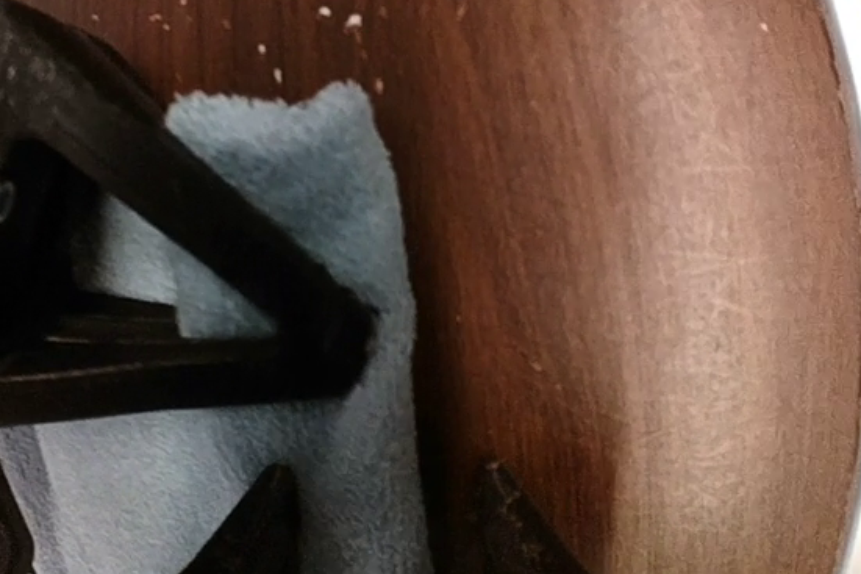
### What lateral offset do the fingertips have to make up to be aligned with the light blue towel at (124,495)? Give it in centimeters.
6 cm left, more or less.

